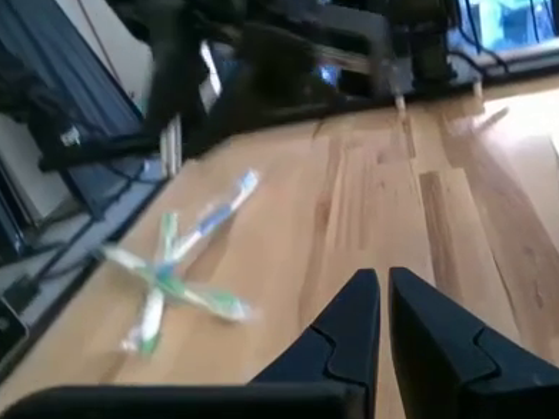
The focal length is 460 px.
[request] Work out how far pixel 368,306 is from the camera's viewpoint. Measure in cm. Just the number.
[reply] 8.0
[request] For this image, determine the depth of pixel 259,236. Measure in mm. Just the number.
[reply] 436
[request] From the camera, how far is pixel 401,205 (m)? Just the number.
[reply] 0.411
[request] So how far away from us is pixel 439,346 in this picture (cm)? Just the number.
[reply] 6.5
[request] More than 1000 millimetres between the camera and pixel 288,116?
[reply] No
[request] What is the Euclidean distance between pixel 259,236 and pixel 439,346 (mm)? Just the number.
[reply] 373
